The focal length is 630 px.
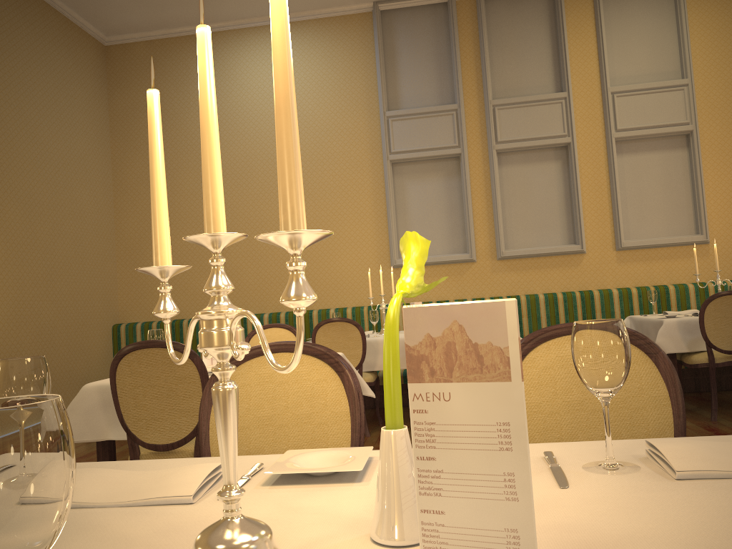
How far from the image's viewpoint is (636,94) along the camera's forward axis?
6.85 m

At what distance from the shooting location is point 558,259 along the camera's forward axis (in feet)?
22.8

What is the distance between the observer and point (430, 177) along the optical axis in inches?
285

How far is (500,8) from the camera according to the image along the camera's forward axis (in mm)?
7208

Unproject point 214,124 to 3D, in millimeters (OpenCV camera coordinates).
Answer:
(-166, -164, 693)

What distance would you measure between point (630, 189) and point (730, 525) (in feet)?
22.4

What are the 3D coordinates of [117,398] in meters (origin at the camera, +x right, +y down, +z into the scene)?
(-1.06, 0.53, 2.71)

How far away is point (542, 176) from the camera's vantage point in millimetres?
7074

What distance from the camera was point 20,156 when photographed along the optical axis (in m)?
6.00

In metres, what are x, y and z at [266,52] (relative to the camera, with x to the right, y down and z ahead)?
(-1.17, -2.61, 7.46)

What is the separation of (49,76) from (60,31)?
0.61 m

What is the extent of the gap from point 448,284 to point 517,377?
6540mm

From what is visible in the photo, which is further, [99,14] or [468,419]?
[99,14]

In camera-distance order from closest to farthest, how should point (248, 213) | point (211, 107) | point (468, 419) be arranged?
point (468, 419) < point (211, 107) < point (248, 213)

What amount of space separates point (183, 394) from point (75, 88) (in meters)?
5.60

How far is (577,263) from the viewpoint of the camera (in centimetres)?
692

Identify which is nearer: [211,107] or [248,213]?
[211,107]

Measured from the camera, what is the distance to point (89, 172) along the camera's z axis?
7.17 meters

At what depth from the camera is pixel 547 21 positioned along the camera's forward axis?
281 inches

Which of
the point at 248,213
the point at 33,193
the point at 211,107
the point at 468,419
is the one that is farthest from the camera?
the point at 248,213

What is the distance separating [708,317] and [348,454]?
174 inches

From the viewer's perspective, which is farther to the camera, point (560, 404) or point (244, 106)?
point (244, 106)

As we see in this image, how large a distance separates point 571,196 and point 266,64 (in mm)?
3822
